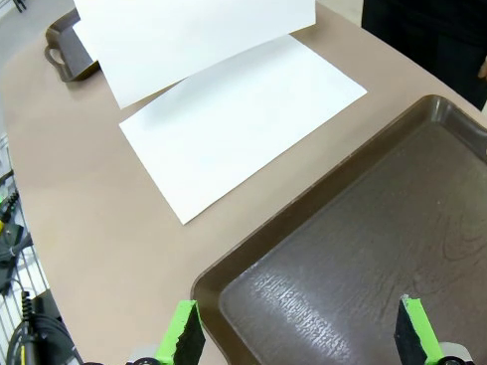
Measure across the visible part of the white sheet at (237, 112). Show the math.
Physical size ≈ 29.9 cm
Edge pixels: (150, 175), (318, 55)
Apparent size = √((318 - 150)² + (175 - 55)²) = 206 px
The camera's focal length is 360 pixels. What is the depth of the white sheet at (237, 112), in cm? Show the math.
Distance = focal length × physical size / apparent size = 360 × 29.9 / 206 = 52.3 cm
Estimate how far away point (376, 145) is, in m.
0.41
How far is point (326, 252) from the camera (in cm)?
38.2
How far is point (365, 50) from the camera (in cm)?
50.0
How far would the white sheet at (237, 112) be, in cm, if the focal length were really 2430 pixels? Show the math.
Distance = focal length × physical size / apparent size = 2430 × 29.9 / 206 = 352.7 cm
